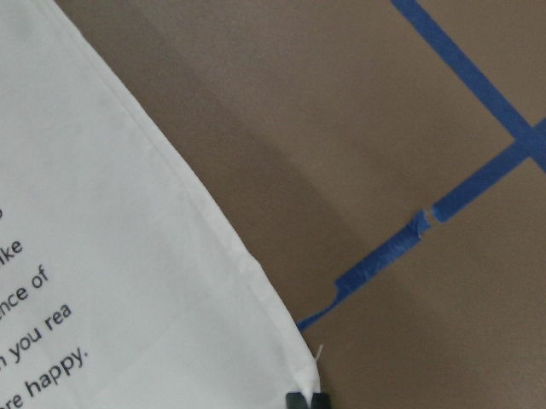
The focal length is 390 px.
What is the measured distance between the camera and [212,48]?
0.714 feet

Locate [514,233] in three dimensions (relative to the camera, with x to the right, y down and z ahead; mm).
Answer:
(117, 14, 191)

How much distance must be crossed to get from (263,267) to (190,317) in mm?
43

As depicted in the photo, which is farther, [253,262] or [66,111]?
[66,111]

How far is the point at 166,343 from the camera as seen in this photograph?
19.5cm

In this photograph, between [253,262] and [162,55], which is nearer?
[253,262]

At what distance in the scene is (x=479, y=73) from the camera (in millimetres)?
202

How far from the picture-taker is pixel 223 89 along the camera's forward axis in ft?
0.703

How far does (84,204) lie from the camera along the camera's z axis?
20.9 centimetres

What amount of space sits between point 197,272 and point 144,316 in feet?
0.115

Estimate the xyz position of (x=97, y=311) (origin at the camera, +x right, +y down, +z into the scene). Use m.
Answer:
(-0.090, 0.055, 0.202)

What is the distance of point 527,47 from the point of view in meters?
0.199

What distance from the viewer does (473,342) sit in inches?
7.49

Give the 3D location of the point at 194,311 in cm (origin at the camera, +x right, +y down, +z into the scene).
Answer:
(-4.0, 5.4, 19.5)

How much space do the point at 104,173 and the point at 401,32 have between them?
0.174 m

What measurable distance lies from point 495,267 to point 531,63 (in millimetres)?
105

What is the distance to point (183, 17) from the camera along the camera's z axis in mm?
221

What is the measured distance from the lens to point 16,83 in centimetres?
22.2

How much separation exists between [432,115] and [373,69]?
3.9cm

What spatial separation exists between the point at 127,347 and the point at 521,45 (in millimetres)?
251
